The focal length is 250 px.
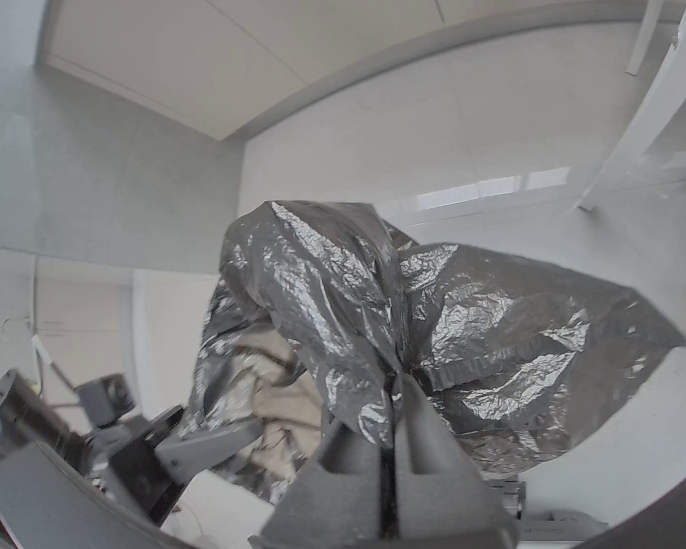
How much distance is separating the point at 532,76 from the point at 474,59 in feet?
0.501

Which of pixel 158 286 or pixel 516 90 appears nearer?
pixel 516 90

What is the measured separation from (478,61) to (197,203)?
35.18 inches

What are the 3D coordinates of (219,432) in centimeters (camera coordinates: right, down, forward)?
(-7.6, 9.4, 13.5)

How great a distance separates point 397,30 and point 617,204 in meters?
0.574

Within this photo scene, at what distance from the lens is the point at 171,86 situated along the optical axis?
511 millimetres

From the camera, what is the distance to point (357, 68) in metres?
0.556

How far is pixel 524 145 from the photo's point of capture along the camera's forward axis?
0.377m

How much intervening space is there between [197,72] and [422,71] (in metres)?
0.580

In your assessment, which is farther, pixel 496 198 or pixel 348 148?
pixel 348 148

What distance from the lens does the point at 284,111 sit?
0.741 meters

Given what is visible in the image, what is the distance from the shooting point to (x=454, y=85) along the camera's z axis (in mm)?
456

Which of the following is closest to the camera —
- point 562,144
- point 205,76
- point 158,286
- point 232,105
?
point 562,144

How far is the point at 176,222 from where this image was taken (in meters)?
0.687

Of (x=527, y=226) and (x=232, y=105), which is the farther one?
(x=232, y=105)

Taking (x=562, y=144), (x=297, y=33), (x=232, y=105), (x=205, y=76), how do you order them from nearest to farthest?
1. (x=562, y=144)
2. (x=297, y=33)
3. (x=205, y=76)
4. (x=232, y=105)

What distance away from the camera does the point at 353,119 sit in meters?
0.614

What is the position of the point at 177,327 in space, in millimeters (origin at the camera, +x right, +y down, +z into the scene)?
(-803, 265, 1135)

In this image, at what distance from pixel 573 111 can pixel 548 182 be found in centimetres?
17.8

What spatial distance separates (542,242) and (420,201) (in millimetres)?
258

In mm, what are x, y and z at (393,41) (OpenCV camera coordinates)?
(94, -520, 421)

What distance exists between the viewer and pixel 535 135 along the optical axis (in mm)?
363

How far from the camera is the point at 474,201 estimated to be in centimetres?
43.9
